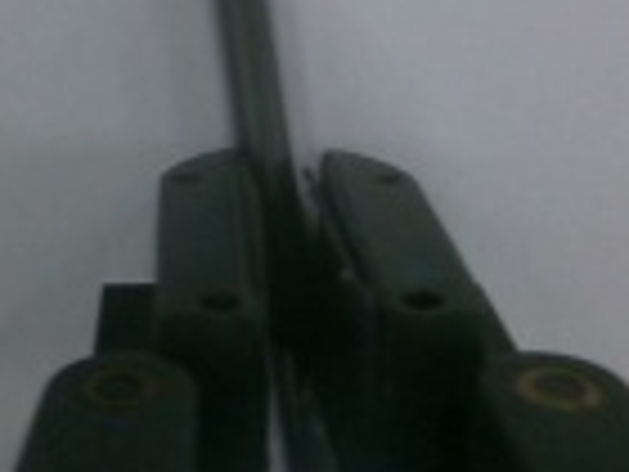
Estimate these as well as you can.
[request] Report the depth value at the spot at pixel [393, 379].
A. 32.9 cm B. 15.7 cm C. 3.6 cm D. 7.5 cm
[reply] D.
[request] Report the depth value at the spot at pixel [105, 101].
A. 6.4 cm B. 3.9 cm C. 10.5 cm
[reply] C.
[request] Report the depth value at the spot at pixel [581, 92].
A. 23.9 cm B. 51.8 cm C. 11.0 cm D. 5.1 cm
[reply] C.
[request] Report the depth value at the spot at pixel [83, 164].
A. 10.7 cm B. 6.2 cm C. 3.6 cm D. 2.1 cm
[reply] A.
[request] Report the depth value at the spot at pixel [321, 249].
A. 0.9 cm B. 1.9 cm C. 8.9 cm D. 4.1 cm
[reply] C.
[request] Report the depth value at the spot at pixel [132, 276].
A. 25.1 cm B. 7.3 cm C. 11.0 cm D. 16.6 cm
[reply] C.
